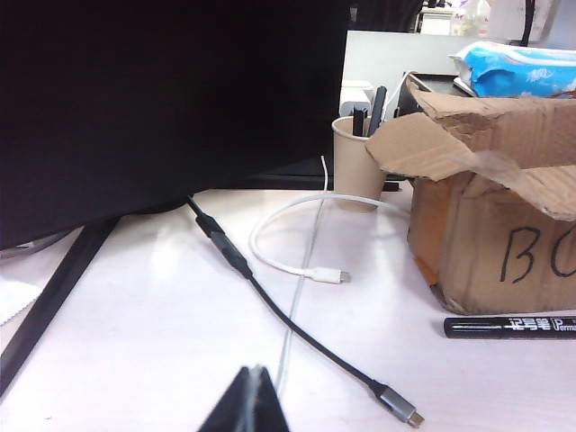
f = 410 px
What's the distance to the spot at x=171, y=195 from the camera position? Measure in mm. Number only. 380
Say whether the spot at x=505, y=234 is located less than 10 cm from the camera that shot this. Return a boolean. False
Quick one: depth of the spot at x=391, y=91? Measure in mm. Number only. 614
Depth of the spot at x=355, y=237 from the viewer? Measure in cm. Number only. 41.8
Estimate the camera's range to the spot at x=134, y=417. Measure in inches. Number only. 9.6
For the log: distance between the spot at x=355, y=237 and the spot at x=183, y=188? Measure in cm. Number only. 17.8
